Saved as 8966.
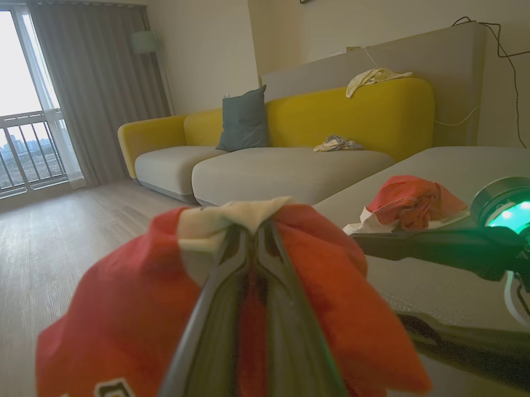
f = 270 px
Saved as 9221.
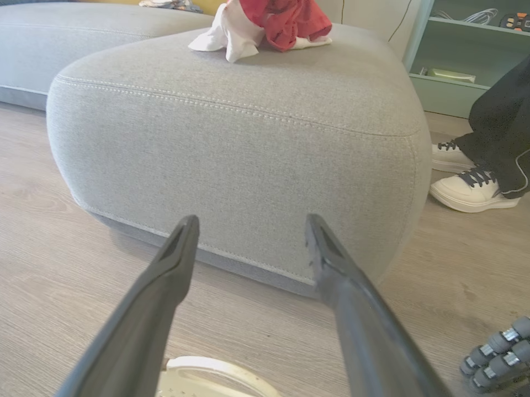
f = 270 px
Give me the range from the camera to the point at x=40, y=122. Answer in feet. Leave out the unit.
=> 3.1
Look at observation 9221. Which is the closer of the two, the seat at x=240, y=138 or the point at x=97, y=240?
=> seat at x=240, y=138
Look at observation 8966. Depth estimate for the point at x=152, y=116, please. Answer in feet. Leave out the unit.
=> 11.5
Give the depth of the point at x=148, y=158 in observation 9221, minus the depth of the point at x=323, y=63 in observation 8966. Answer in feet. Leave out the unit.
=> -4.6
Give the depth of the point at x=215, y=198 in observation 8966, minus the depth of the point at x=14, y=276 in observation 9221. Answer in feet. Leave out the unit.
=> 3.6
